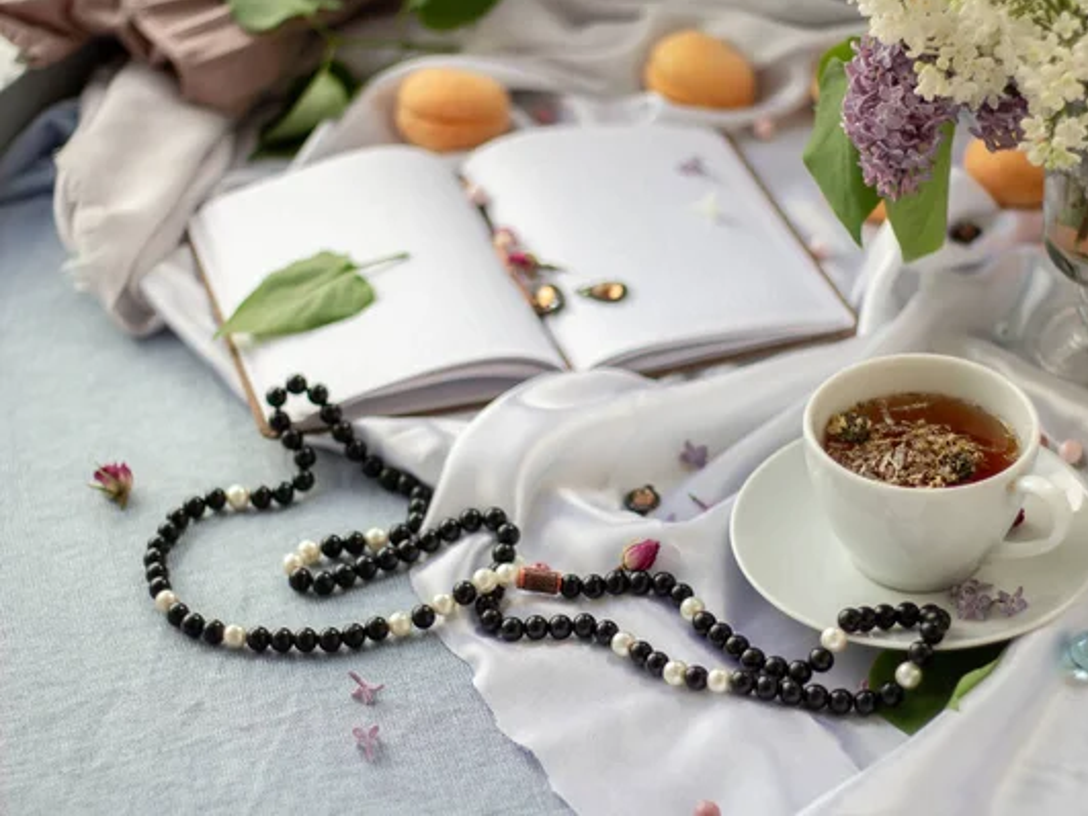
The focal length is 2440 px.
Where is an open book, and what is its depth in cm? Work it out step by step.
Pixel: (466, 288)
Edge pixels: (207, 275), (810, 257)
Span in pixels = √((810 - 207)² + (275 - 257)²) = 603 px
True span ≈ 28.9 cm
Depth = focal length · true span / span in pixels = 2440 · 28.9 / 603 = 116.9 cm
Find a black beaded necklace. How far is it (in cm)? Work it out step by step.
Pixel: (500, 579)
Edge pixels: (169, 517), (918, 677)
Span in pixels = √((918 - 169)² + (677 - 517)²) = 766 px
True span ≈ 31.1 cm
Depth = focal length · true span / span in pixels = 2440 · 31.1 / 766 = 99.1 cm
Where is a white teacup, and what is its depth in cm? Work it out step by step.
Pixel: (929, 513)
Edge pixels: (816, 390), (1031, 556)
Span in pixels = √((1031 - 816)² + (556 - 390)²) = 272 px
True span ≈ 10.4 cm
Depth = focal length · true span / span in pixels = 2440 · 10.4 / 272 = 93.3 cm
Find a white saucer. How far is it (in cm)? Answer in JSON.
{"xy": [837, 585], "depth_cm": 96.9}
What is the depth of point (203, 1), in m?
1.282
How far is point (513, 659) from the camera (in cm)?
96.8
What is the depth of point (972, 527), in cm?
92.5
